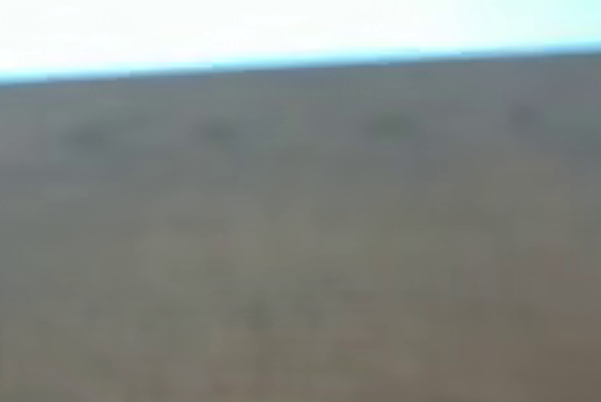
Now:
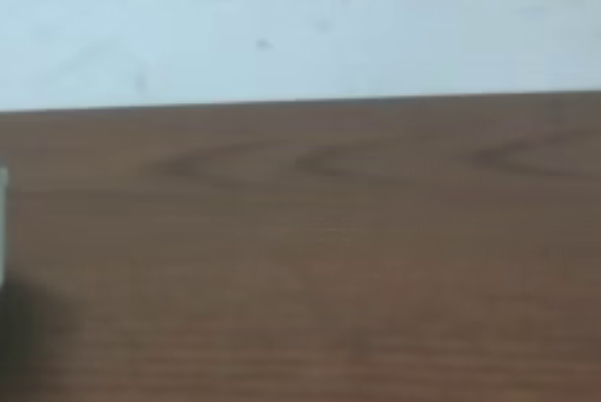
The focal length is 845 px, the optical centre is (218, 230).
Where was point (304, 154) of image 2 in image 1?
[208, 125]
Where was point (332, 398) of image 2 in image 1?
[236, 369]
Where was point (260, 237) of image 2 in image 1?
[166, 211]
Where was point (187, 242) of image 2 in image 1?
[95, 219]
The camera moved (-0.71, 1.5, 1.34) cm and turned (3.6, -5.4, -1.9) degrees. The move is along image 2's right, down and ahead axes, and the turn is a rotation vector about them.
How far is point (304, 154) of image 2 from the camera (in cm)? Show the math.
Same point in image 1: (208, 125)
Lens distortion: small
Without the rotation = (208, 125) rotated by (-3.6, 5.4, 1.9) degrees = (290, 179)
Parallax in y = 179 - 154 = 25 px
Pixels from centre = 179 - 230 = -51 px
Depth = (focal length · move down - pixels from centre · move ahead) / parallax = (845 · 1.5 - (-51) · 1.34) / 25 = (1267.5 - (-68.34)) / 25 = 1335.84 / 25 = 53.4 cm
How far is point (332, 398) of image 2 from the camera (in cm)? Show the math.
Same point in image 1: (236, 369)
Lens distortion: small
Without the rotation = (236, 369) rotated by (-3.6, 5.4, 1.9) degrees = (311, 427)
Parallax in y = 427 - 398 = 29 px
Pixels from centre = 427 - 230 = 197 px
Depth = (focal length · move down - pixels from centre · move ahead) / parallax = (845 · 1.5 - 197 · 1.34) / 29 = (1267.5 - 263.98) / 29 = 1003.52 / 29 = 34.6 cm
